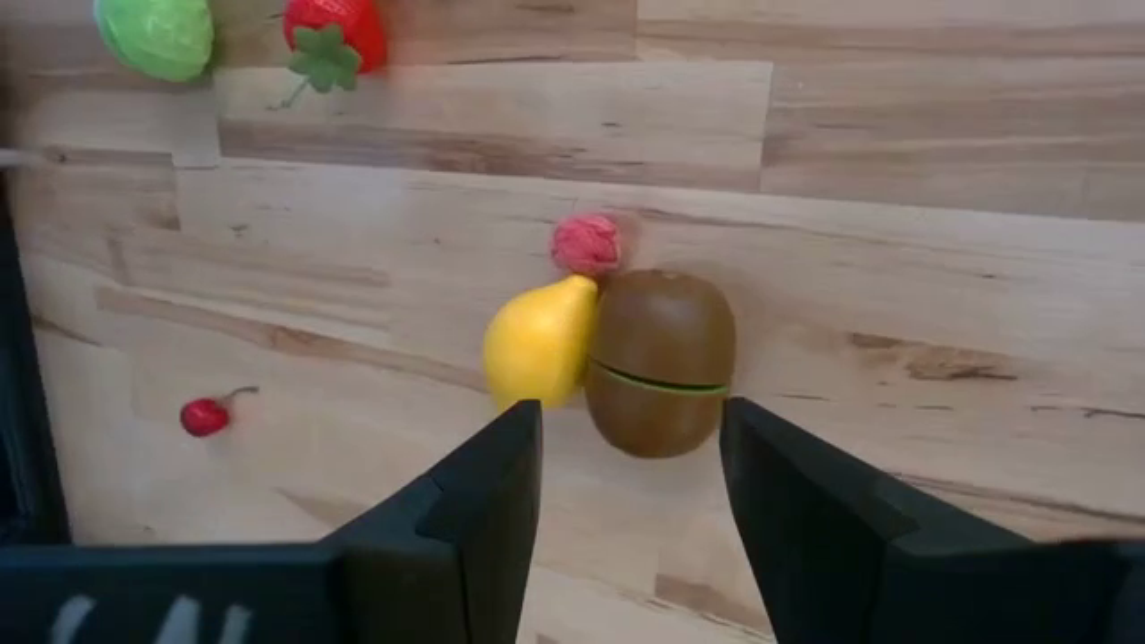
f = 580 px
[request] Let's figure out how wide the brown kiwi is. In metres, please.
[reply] 0.049
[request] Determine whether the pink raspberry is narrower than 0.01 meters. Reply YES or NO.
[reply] NO.
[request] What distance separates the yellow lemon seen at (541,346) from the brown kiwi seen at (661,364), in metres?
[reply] 0.048
